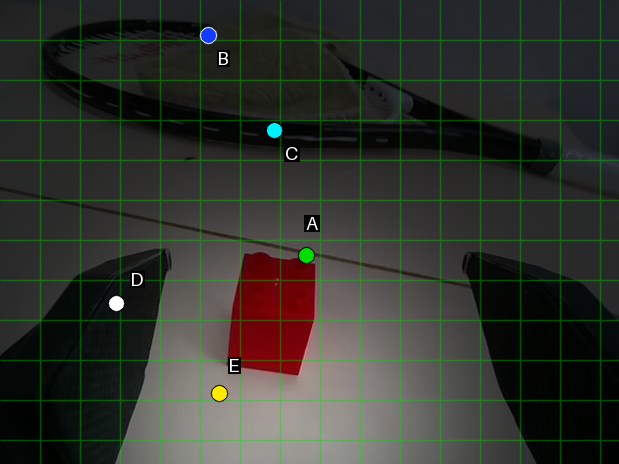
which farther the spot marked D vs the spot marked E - the spot marked E
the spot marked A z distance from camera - 23 cm
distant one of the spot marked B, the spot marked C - the spot marked B
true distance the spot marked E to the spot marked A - 9 cm
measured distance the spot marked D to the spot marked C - 25 cm
